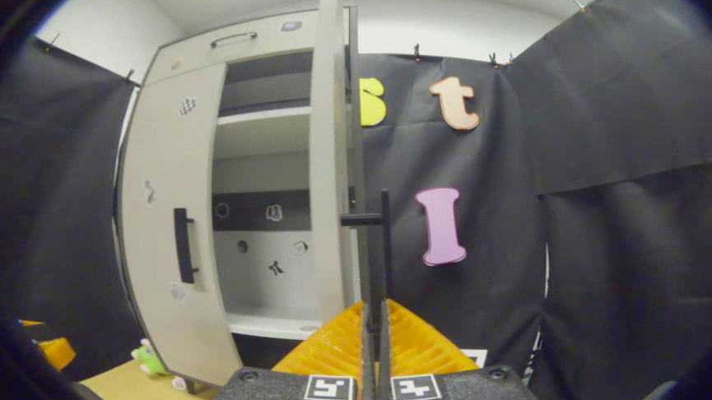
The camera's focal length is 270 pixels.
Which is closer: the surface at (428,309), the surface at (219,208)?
surface at (219,208)
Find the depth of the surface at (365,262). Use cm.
41
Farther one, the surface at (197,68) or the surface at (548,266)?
surface at (548,266)
